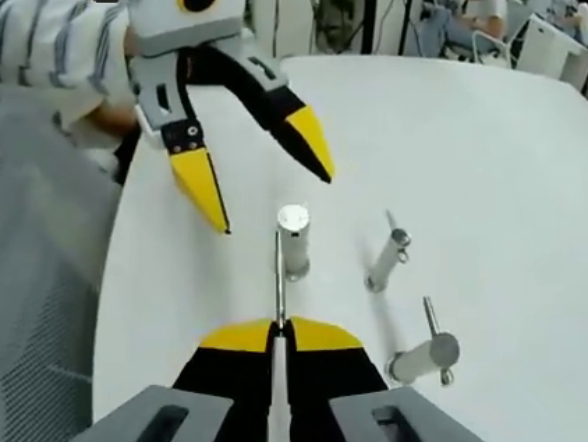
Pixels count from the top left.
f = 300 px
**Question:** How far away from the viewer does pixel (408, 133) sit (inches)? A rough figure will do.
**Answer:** About 13 in

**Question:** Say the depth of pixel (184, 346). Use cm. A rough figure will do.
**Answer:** About 19 cm

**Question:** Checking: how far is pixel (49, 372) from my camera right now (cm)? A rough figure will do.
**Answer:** About 15 cm

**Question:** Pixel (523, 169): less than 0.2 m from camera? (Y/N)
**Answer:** N

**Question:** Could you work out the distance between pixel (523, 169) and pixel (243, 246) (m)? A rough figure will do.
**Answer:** About 0.37 m

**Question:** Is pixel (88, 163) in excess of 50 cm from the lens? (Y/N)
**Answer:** N

